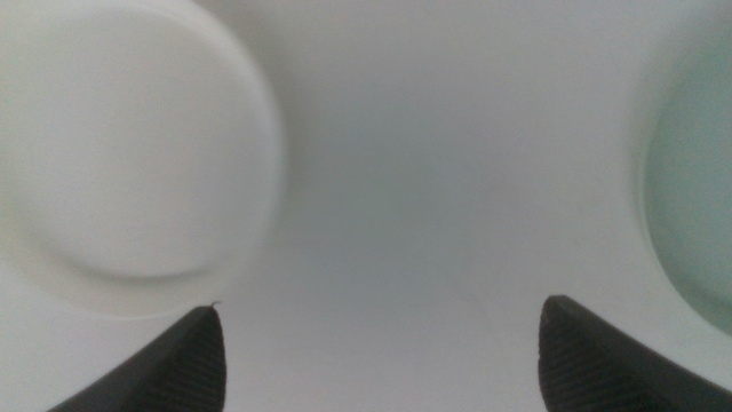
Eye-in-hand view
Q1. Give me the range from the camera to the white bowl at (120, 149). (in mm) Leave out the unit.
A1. 293

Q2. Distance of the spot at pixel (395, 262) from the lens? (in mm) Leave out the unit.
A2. 298

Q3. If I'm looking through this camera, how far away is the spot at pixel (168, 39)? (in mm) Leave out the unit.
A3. 288

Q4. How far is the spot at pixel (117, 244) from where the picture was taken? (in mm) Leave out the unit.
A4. 296

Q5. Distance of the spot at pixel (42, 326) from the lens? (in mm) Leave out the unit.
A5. 299

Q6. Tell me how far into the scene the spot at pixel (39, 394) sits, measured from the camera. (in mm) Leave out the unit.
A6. 302

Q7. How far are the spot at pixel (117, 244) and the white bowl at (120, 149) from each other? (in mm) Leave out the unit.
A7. 54

